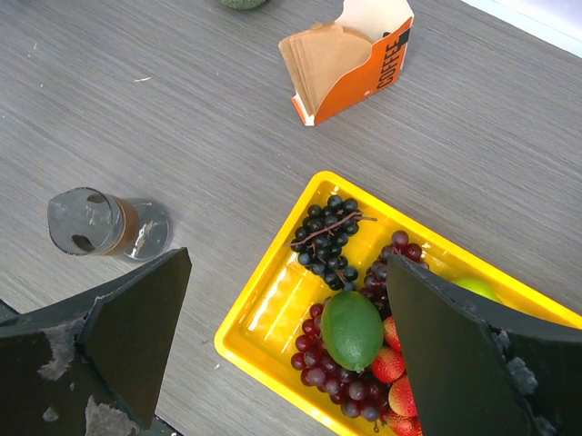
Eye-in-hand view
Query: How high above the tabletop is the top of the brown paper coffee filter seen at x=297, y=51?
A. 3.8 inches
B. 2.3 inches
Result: A. 3.8 inches
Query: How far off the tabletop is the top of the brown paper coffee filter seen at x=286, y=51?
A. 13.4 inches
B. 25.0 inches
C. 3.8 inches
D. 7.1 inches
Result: C. 3.8 inches
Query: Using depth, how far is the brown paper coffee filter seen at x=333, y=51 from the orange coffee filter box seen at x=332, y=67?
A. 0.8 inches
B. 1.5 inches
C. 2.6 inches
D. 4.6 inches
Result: A. 0.8 inches
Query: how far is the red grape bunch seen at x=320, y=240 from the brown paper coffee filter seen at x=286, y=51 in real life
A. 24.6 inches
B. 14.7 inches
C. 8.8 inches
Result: C. 8.8 inches
